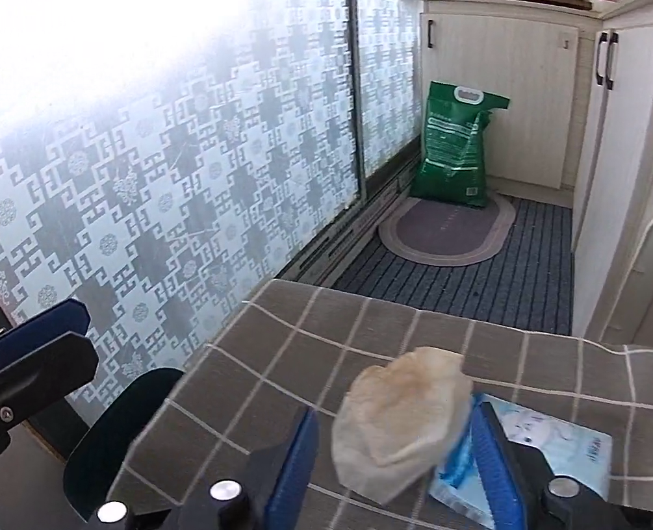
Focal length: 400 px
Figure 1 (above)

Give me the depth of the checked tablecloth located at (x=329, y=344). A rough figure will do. 224 mm
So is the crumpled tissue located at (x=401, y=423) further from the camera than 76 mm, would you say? Yep
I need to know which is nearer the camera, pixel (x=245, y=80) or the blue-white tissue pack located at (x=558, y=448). The blue-white tissue pack located at (x=558, y=448)
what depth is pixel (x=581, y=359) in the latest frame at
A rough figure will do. 175 mm
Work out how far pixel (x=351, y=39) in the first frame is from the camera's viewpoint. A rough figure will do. 867 mm
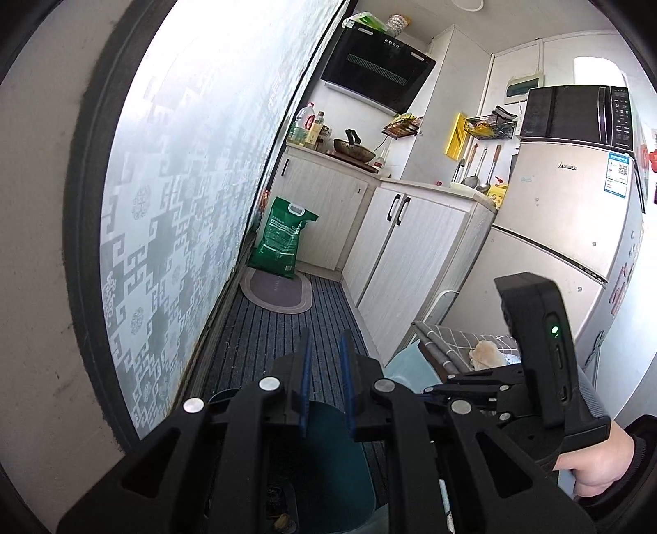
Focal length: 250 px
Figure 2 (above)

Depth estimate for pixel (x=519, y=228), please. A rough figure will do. 506 mm
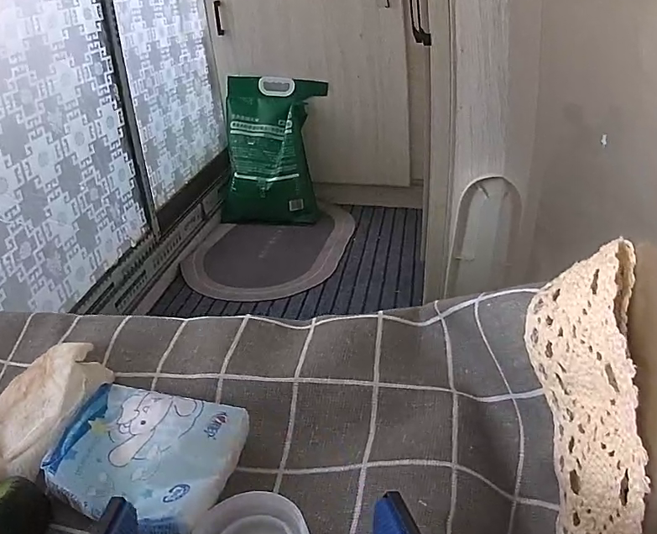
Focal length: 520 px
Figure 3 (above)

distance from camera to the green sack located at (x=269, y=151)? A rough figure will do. 1346 mm
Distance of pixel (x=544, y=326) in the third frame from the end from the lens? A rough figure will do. 794 mm
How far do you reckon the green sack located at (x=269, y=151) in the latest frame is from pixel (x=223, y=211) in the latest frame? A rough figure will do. 225 mm
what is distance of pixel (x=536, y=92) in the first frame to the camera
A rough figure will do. 1080 mm
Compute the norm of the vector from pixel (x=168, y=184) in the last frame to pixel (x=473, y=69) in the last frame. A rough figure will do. 971 mm
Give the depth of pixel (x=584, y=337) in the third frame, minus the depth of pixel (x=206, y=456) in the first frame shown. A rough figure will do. -26 mm
